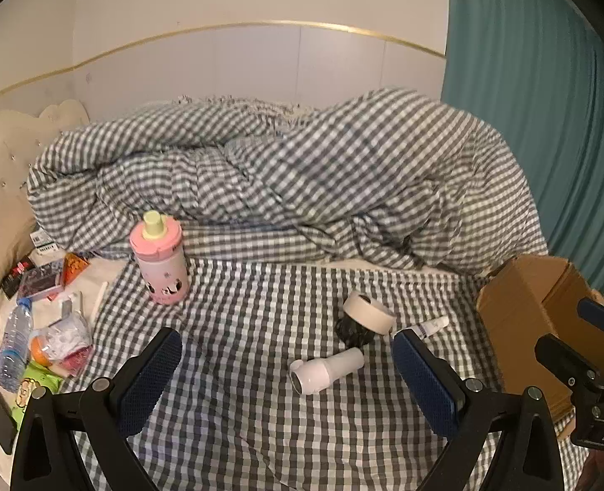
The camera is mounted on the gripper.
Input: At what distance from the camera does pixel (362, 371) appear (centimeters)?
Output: about 33.2 cm
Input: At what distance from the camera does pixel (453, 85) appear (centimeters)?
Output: about 101.0 cm
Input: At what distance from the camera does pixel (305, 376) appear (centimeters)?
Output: about 28.4 cm
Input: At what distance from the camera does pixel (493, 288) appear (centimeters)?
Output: about 34.3 cm
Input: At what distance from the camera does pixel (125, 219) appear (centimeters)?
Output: about 42.5 cm
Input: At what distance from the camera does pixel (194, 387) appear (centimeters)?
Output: about 28.1 cm
